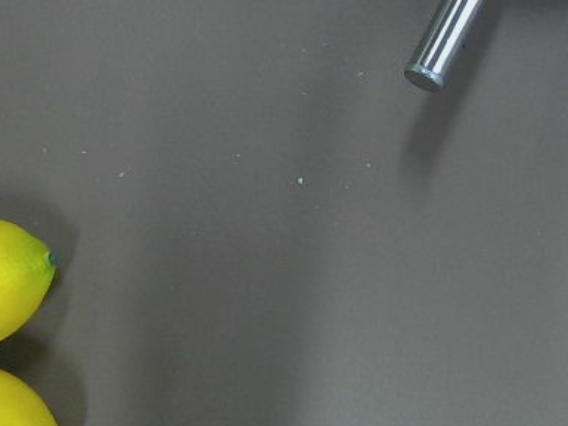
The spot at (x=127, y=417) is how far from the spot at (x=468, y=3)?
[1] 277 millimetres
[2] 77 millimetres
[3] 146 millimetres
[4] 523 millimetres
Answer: [1]
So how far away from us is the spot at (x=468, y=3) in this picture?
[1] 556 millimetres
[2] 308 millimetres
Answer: [2]
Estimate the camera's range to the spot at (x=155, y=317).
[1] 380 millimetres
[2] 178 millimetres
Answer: [1]
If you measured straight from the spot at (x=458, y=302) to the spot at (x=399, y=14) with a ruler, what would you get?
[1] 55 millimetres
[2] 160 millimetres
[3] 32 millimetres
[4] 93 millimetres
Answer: [2]
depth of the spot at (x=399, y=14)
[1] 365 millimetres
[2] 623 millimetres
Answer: [1]
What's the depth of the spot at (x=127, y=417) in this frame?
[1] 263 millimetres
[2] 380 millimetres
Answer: [2]
